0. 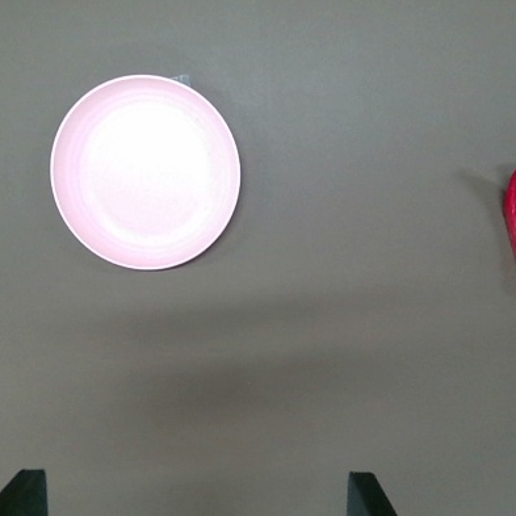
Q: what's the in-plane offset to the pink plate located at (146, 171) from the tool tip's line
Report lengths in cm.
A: left by 8.1; up by 15.5
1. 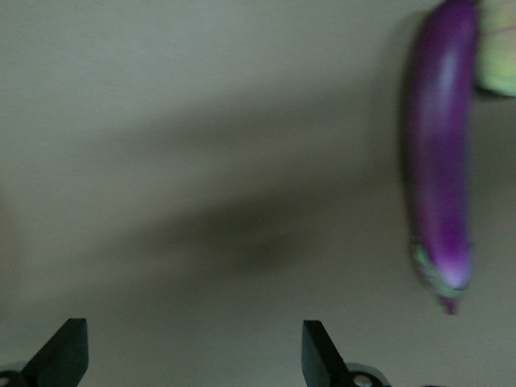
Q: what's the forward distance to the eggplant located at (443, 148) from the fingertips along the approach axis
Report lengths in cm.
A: 9.4
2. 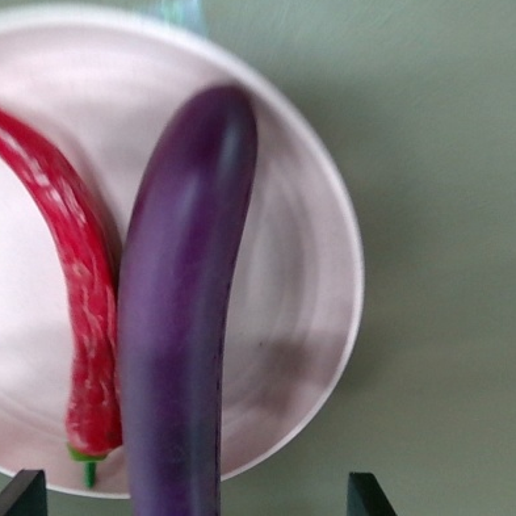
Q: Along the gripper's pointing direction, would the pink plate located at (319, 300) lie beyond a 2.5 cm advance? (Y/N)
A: Y
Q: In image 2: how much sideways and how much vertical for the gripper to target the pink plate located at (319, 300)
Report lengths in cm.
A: right by 4.5; up by 5.5
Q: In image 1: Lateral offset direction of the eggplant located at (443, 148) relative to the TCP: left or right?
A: right
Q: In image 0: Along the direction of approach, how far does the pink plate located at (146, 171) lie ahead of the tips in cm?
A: 39.3
